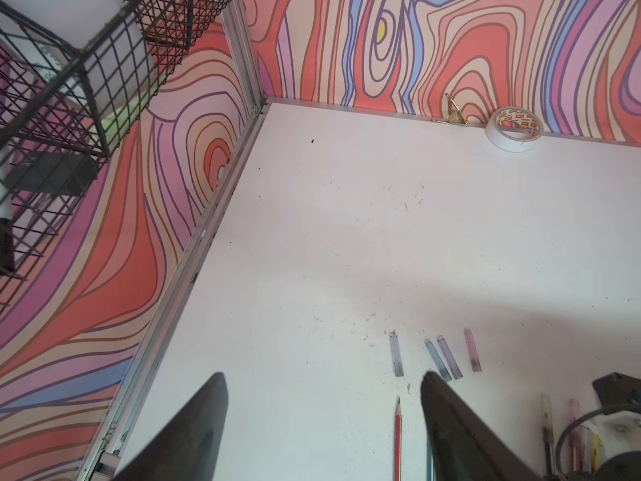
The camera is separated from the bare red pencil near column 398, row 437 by 0.31 m.
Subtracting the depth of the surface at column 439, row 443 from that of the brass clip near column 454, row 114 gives 0.46 m.
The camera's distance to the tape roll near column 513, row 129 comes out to 0.50 m.
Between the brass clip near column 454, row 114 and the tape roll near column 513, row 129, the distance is 0.11 m.
